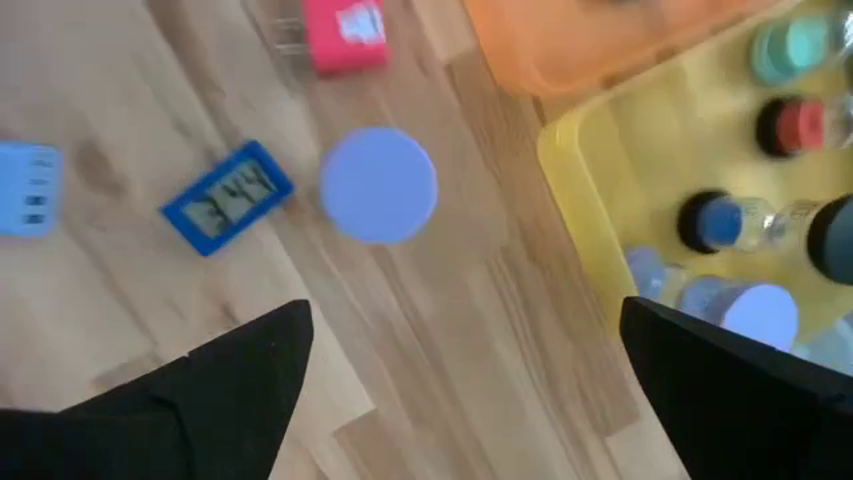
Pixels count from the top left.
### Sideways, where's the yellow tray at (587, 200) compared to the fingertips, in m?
Roughly 0.071 m right.

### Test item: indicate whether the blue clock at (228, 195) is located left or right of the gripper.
From what I can see, left.

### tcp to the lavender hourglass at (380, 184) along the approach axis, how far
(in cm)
Around 6.2 cm forward.

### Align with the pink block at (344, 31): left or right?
Left, that's it.

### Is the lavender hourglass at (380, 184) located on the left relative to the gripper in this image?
Yes.

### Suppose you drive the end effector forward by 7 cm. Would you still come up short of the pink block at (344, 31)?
Yes.

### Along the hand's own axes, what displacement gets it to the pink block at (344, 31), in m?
It's 0.055 m left, 0.077 m up and 0.139 m forward.

